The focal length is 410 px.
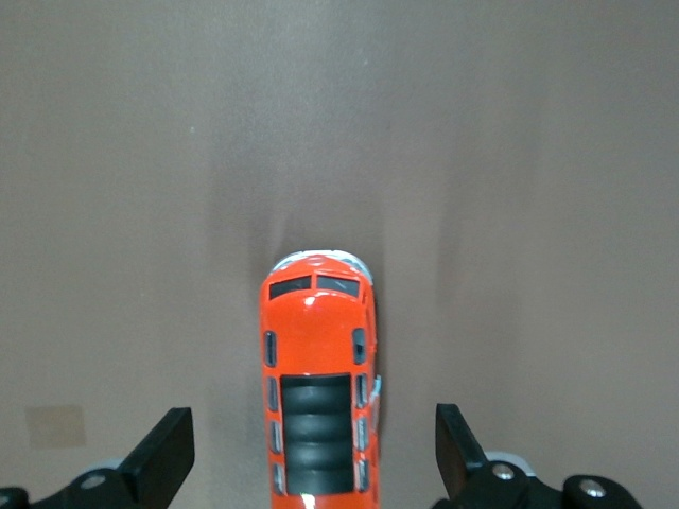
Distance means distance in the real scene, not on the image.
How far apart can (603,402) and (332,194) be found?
178mm

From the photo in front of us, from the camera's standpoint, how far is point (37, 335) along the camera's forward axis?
8.12 inches

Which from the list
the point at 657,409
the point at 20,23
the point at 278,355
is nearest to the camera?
the point at 278,355

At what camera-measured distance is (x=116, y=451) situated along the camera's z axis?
0.214 m

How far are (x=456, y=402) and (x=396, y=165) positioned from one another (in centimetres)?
12.5

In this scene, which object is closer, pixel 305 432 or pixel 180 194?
pixel 305 432

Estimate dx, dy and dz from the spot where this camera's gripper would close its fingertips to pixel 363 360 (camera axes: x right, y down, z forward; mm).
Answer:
(19, -21, 3)

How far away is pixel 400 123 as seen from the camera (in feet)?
0.648

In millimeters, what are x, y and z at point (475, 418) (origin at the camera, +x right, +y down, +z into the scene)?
(70, 83, 214)

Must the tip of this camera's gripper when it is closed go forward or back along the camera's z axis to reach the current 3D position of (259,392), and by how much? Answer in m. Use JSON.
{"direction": "forward", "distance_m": 0.047}

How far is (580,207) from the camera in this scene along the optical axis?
20.3 cm

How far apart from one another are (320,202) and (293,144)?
30 millimetres

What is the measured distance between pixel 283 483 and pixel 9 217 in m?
0.182

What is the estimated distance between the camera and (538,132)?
19.9 centimetres

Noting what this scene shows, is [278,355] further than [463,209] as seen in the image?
No

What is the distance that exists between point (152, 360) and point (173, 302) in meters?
0.032

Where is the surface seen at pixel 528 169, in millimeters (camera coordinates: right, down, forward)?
(91, -44, 201)

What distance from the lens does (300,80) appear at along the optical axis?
0.195 metres

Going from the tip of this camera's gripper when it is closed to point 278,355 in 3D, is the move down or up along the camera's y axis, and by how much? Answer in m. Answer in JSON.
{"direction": "up", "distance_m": 0.024}

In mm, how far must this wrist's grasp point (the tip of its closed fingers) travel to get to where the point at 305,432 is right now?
10

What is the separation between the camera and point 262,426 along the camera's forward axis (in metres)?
0.213

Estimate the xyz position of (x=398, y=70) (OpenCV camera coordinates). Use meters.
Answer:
(0.026, -0.090, 0.195)

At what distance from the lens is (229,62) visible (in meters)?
0.194

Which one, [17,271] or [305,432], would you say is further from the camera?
[17,271]

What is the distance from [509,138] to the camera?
19.9cm

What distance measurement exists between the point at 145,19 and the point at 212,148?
6.6 cm

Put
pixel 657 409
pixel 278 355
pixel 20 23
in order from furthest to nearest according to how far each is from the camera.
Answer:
pixel 657 409 → pixel 20 23 → pixel 278 355
